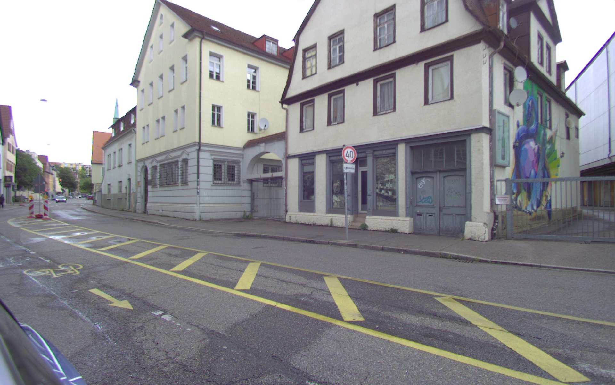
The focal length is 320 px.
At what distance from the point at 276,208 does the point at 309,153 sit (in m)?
7.39

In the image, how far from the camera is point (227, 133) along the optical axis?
20226mm

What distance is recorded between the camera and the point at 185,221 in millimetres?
18939

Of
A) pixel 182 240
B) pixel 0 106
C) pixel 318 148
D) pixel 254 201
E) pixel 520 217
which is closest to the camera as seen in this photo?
pixel 182 240

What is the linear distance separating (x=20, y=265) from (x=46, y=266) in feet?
1.91

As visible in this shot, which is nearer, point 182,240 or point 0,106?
point 182,240

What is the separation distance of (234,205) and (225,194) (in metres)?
0.90

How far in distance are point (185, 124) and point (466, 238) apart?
1658cm

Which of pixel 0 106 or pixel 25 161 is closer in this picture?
pixel 0 106

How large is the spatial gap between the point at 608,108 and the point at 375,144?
109 ft

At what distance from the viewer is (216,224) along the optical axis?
17.6m

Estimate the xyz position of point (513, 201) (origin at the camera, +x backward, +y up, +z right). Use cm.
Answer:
(-1060, -31, 698)

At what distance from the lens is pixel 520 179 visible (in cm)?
1281

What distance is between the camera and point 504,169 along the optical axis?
456 inches

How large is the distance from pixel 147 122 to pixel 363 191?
19.0 m

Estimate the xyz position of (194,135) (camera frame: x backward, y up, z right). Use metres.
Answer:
(-18.94, 3.19, -6.43)

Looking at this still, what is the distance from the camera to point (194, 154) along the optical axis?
19013 millimetres

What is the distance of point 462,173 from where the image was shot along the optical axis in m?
11.2

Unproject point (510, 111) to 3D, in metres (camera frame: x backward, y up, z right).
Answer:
(-12.15, 2.93, 7.89)

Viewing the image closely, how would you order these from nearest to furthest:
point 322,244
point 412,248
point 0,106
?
1. point 412,248
2. point 322,244
3. point 0,106

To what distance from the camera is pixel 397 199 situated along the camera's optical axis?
1275 cm

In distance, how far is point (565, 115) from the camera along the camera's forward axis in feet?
60.6

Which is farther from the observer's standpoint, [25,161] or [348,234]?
[25,161]
